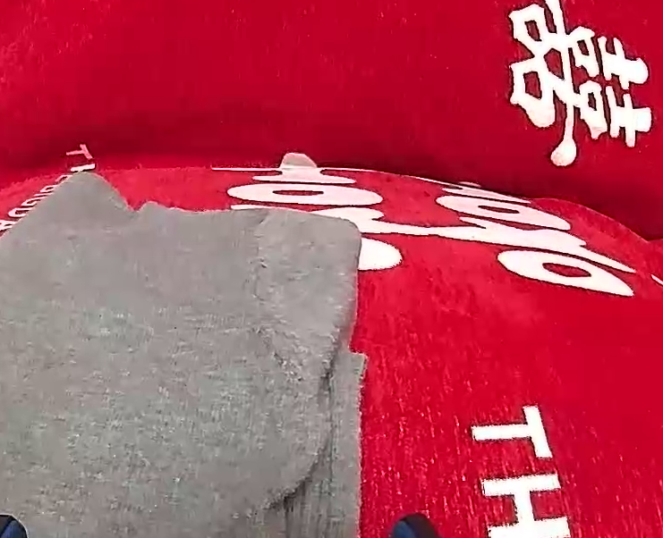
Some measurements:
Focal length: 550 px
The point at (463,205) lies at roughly 0.53 m from the camera.
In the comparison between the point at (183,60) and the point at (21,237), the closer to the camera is the point at (21,237).
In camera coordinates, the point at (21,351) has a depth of 0.20 m.
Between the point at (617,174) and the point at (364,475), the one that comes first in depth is the point at (364,475).
